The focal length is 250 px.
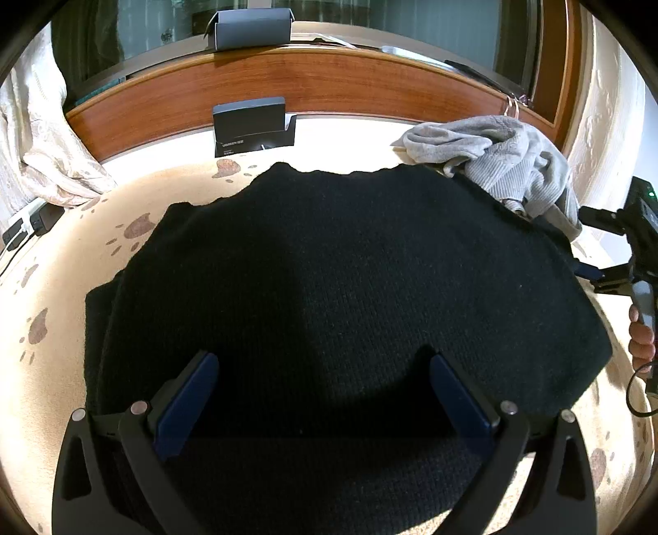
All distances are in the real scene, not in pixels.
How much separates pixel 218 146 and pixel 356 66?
0.749 ft

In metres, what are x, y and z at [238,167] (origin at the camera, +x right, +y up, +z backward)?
(-0.110, 0.142, -0.287)

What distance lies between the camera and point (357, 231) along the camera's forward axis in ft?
0.538

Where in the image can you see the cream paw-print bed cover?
[54,288]

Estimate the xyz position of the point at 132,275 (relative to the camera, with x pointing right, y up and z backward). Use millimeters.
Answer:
(-119, 2, -123)

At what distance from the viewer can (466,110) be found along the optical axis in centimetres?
34.1

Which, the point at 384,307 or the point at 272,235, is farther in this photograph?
the point at 272,235

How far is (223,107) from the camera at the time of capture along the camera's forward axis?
25.0 cm

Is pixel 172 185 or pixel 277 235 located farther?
pixel 172 185

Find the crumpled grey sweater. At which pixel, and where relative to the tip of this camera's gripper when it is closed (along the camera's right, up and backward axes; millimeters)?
[502,161], offset (229, 187, -109)

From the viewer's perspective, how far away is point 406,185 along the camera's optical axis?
22.5cm

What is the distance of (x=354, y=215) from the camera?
179mm

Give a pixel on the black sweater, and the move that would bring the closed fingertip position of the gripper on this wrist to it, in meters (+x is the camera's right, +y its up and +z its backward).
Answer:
(337, 288), offset (0.007, 0.030, -0.003)

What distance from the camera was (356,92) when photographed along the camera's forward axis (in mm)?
300

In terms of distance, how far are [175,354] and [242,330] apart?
36mm

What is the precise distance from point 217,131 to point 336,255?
0.862 ft

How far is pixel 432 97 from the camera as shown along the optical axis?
318 millimetres

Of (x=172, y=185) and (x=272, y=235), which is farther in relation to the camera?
(x=172, y=185)

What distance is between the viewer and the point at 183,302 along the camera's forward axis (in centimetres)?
11.9

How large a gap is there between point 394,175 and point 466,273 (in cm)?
14.0
